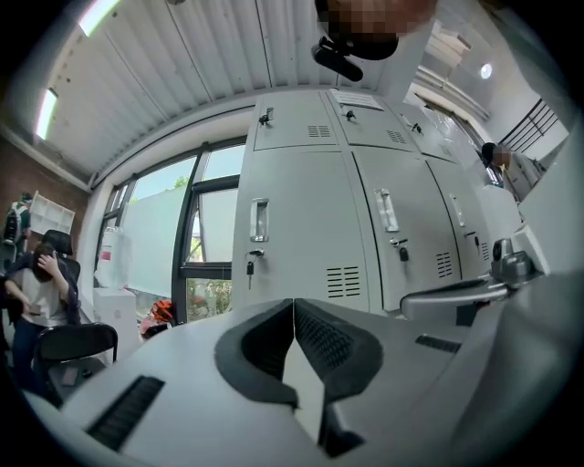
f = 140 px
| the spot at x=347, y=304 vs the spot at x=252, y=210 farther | The spot at x=252, y=210 |
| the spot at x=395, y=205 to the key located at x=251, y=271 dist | 13.8 in |
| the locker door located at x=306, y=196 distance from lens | 12.1 in |
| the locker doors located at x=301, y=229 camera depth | 11.3 in |
